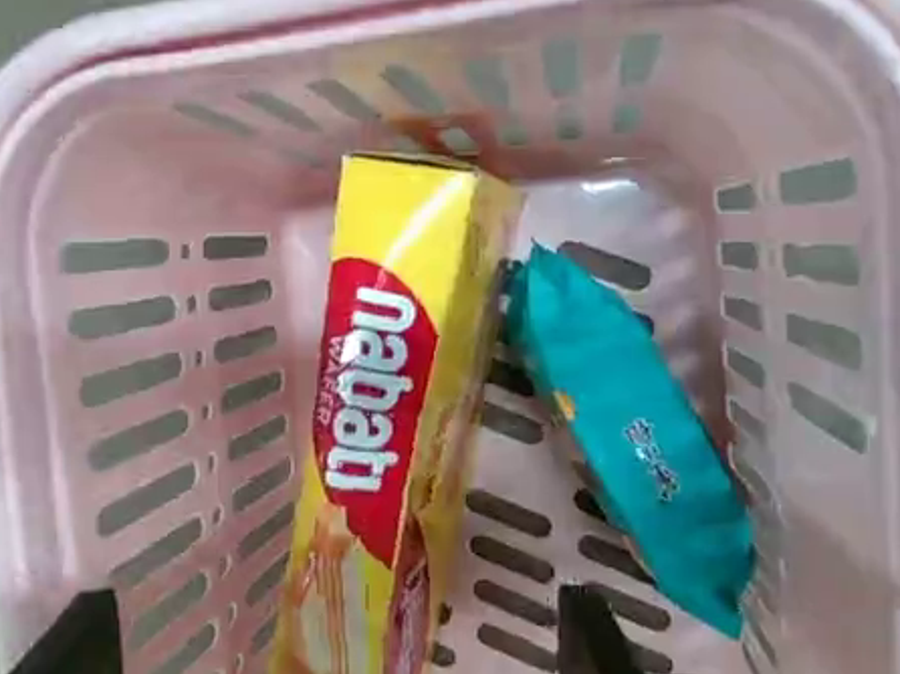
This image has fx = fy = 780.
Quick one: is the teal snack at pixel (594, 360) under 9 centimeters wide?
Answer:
yes
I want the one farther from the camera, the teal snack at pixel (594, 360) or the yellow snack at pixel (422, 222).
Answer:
teal snack
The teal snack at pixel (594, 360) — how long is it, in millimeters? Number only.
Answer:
135
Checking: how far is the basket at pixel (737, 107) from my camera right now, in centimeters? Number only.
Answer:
18.2
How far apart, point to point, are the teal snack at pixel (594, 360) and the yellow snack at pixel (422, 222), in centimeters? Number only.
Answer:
7.7
